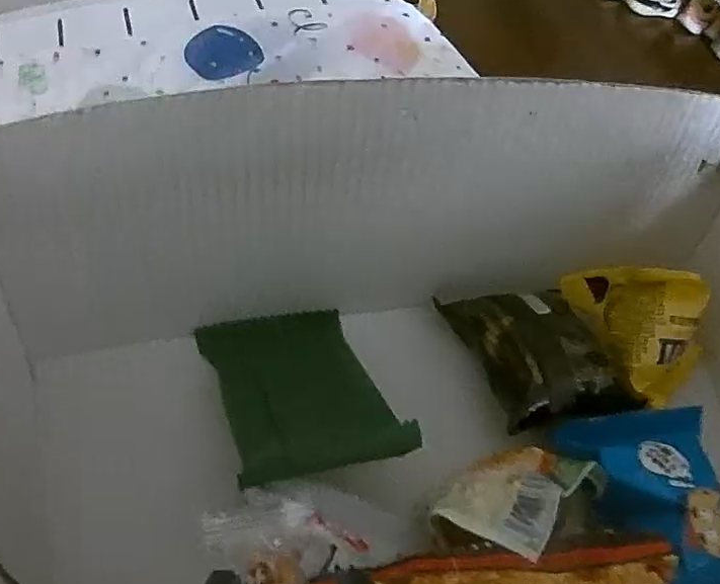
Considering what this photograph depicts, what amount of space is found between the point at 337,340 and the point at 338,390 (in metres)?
0.034

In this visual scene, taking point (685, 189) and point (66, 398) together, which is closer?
point (66, 398)

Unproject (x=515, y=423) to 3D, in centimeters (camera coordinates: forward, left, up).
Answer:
(24.7, -5.3, -4.3)

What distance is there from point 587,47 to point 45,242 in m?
1.901

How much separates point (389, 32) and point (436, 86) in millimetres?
211

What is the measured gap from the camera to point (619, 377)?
0.843ft

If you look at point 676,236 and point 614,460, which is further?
point 676,236

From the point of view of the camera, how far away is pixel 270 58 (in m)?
0.376

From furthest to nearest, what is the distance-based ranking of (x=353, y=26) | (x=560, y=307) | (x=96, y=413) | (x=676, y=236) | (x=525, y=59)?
1. (x=525, y=59)
2. (x=353, y=26)
3. (x=676, y=236)
4. (x=560, y=307)
5. (x=96, y=413)

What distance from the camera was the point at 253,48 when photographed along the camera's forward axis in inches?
14.99

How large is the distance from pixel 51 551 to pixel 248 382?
85 mm

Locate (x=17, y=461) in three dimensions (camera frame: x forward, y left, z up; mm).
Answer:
(196, 98, -46)

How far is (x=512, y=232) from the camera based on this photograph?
0.894 ft

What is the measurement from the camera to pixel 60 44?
0.374 metres

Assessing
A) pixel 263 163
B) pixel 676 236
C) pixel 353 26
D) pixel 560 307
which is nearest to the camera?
pixel 263 163

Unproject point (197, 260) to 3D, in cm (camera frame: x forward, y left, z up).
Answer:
(24.3, 5.2, 1.1)

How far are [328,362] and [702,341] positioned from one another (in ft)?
0.540

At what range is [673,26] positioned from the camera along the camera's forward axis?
79.96 inches

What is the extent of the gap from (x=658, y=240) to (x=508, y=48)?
162.2cm

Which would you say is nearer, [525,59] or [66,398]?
[66,398]

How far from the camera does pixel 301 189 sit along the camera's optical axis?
0.232m

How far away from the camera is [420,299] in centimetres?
29.0

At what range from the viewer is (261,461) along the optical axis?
0.206 m
